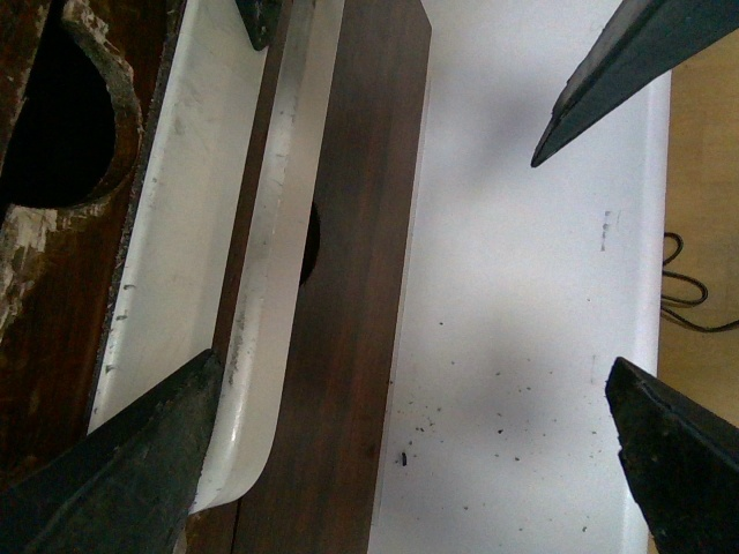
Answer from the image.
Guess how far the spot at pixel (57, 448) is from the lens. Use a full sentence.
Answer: Along the camera's viewing axis, the spot at pixel (57, 448) is 8.9 centimeters out.
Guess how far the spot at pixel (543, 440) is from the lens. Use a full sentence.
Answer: Along the camera's viewing axis, the spot at pixel (543, 440) is 21.4 centimeters out.
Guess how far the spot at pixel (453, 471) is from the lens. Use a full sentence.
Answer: Along the camera's viewing axis, the spot at pixel (453, 471) is 22.8 centimeters out.
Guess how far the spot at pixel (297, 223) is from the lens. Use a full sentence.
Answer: Along the camera's viewing axis, the spot at pixel (297, 223) is 11.9 centimeters out.
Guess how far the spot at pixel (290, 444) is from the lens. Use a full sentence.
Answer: Along the camera's viewing axis, the spot at pixel (290, 444) is 16.6 centimeters out.
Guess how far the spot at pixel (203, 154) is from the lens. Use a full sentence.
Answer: Along the camera's viewing axis, the spot at pixel (203, 154) is 10.5 centimeters out.
